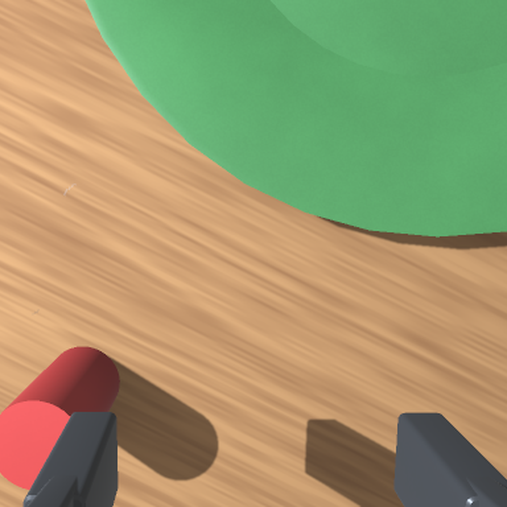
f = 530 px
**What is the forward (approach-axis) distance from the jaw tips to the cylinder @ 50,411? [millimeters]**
31 millimeters

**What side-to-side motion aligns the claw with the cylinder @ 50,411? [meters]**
0.057 meters to the left

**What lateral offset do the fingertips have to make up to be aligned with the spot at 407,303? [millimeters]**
64 millimeters to the right

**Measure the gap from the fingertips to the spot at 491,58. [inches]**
6.1 inches

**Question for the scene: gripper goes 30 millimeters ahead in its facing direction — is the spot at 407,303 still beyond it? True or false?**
true

